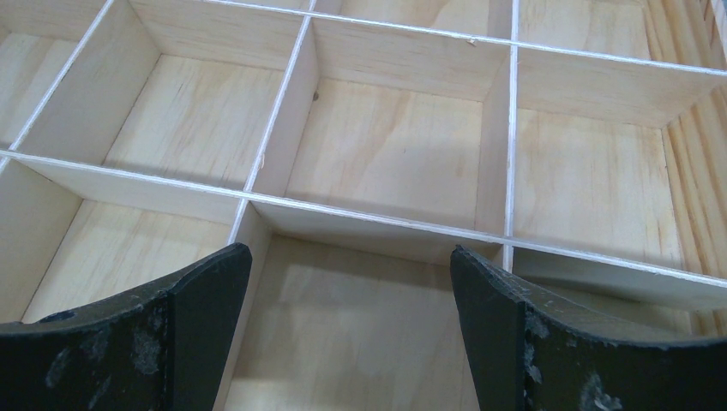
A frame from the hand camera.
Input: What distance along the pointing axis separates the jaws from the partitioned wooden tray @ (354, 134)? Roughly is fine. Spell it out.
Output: Nine centimetres
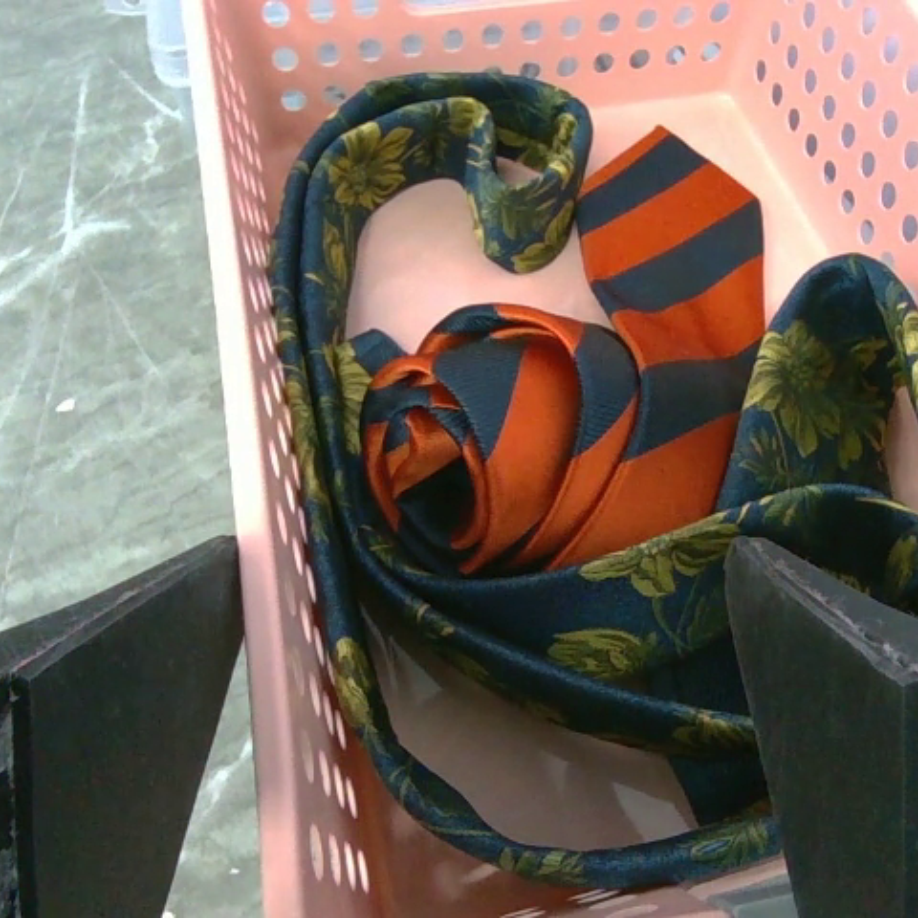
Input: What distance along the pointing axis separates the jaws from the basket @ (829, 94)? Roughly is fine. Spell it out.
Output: Eighteen centimetres
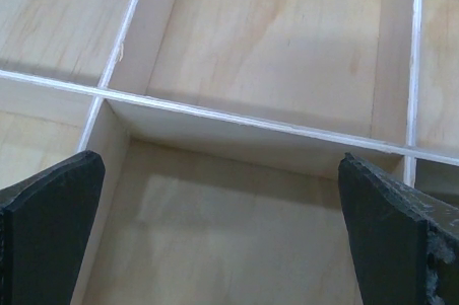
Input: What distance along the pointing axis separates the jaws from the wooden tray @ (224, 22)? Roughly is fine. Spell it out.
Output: Nine centimetres
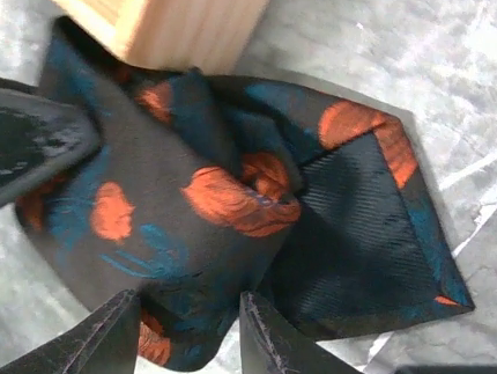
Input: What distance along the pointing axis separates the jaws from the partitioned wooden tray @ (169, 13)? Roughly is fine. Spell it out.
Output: Five centimetres
